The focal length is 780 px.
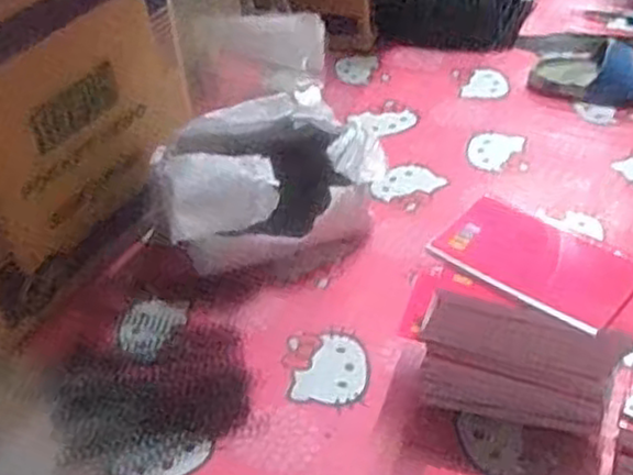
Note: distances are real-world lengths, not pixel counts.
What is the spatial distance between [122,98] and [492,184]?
16.03 inches

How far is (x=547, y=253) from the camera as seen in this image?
1.792 ft

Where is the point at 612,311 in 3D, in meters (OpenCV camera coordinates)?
(0.193, 0.048, 0.508)

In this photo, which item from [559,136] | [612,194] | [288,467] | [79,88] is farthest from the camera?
[559,136]

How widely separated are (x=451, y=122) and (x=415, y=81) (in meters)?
0.113

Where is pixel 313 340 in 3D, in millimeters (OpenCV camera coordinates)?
(-2, 92, 701)

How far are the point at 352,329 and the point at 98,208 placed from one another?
268 mm

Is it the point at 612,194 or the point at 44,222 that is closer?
the point at 44,222

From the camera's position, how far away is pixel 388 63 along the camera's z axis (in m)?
1.098

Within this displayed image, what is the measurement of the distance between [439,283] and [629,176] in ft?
1.345

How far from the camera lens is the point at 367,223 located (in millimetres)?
806

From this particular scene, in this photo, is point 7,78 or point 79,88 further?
point 79,88

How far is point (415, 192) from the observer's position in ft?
2.841

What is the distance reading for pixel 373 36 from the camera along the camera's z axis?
111.1 centimetres

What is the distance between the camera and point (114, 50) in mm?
711

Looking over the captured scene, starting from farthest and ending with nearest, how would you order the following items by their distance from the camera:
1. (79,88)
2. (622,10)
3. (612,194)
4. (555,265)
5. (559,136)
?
1. (622,10)
2. (559,136)
3. (612,194)
4. (79,88)
5. (555,265)

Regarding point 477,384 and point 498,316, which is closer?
point 498,316

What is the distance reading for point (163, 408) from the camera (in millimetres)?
649

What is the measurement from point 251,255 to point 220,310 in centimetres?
6.2

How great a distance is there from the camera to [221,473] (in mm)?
601

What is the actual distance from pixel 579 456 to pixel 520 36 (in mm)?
718

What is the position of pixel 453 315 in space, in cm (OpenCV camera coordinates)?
(9.8, 5.6, 56.1)

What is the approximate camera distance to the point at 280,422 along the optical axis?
2.075 ft
